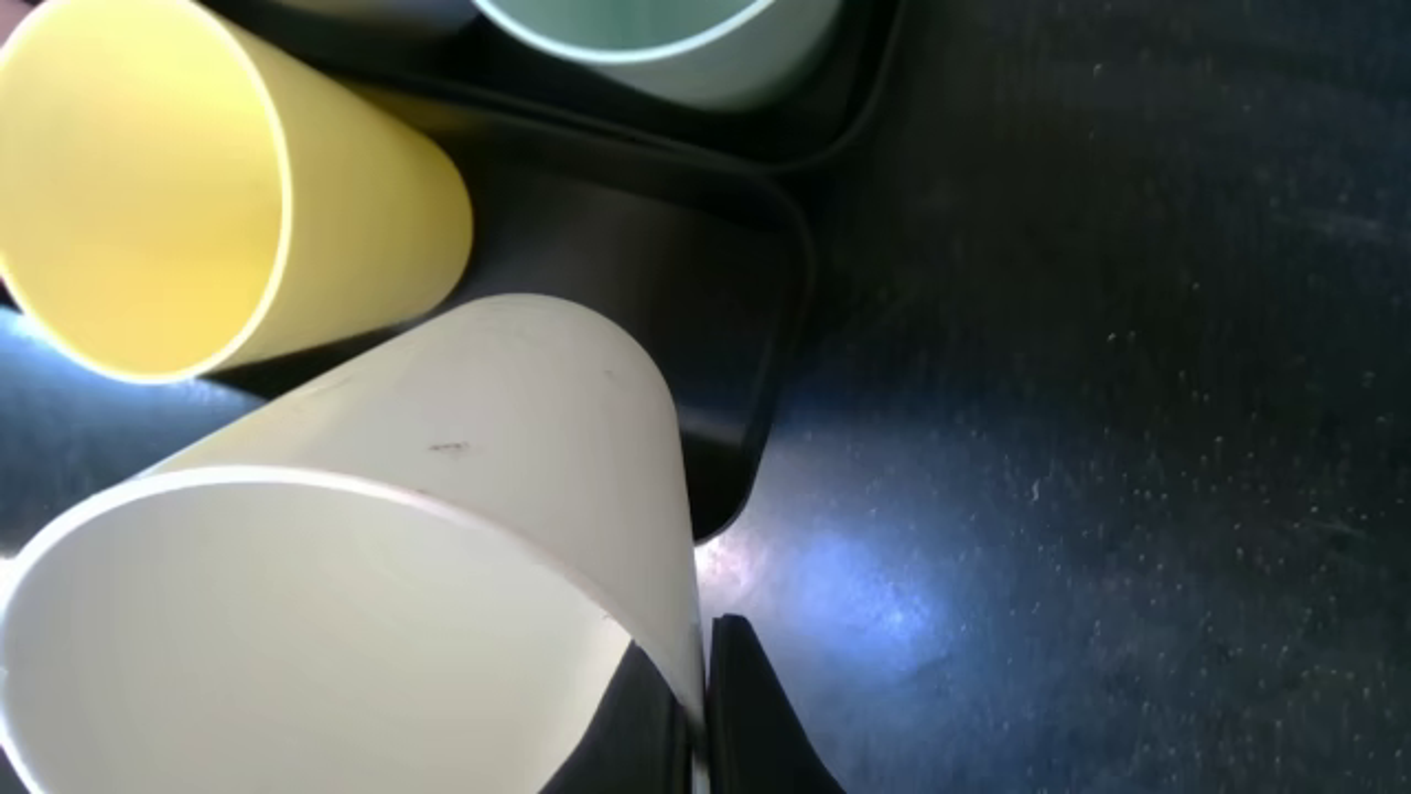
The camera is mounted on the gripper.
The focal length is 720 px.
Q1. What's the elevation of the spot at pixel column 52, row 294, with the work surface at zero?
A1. 81 mm

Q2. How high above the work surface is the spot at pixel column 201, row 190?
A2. 48 mm

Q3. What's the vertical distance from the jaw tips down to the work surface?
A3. 98 mm

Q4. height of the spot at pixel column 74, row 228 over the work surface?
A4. 73 mm

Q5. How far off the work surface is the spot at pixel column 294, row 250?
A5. 77 mm

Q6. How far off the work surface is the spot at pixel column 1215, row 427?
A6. 0 mm

